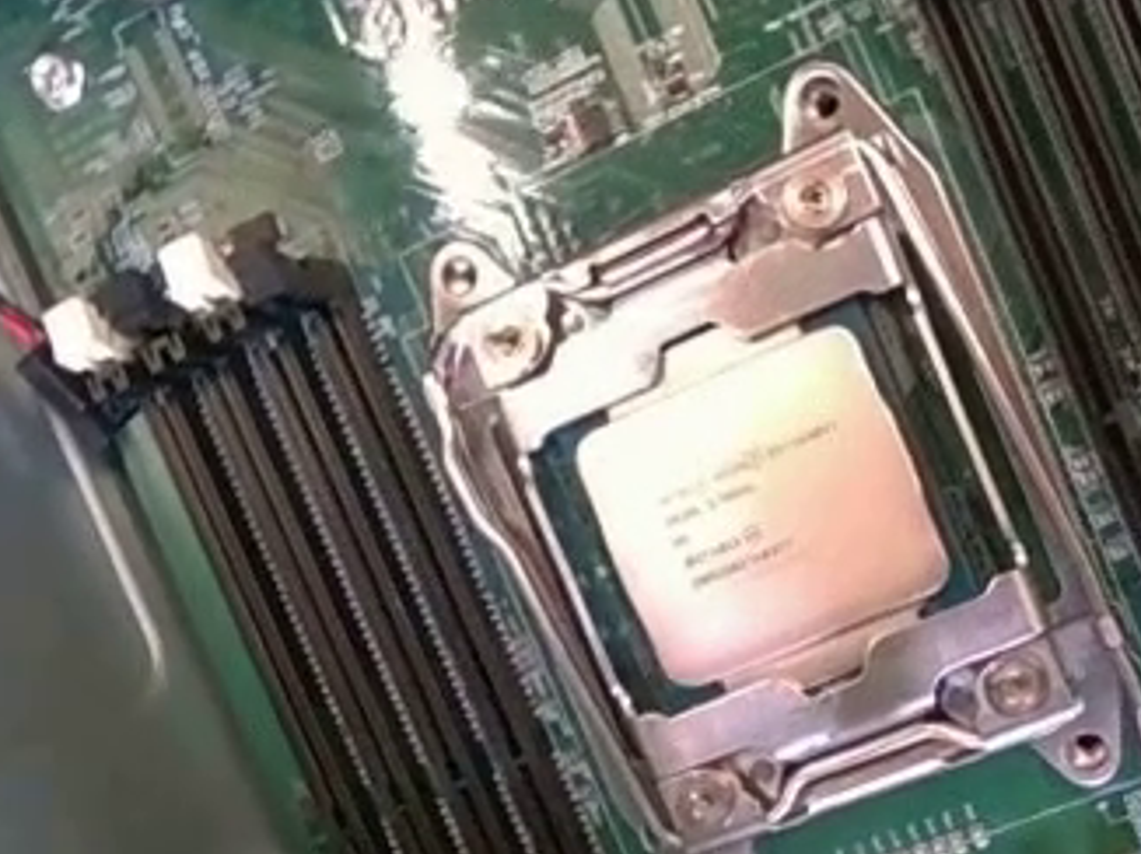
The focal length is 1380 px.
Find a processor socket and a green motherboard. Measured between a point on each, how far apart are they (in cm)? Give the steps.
Processor socket: pixel (754, 463), depth ≈ 18.4 cm
Green motherboard: pixel (505, 8), depth ≈ 18.9 cm
Gap in the image plane ≈ 7.2 cm
Depth gap = 18.9 - 18.4 = 0.5 cm
Total distance = √(gap in the image plane² + depth gap²) = √(7.2² + 0.5²) = 7.2 cm
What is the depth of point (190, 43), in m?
0.199
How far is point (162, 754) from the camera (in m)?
0.199
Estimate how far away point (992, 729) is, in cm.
18.5
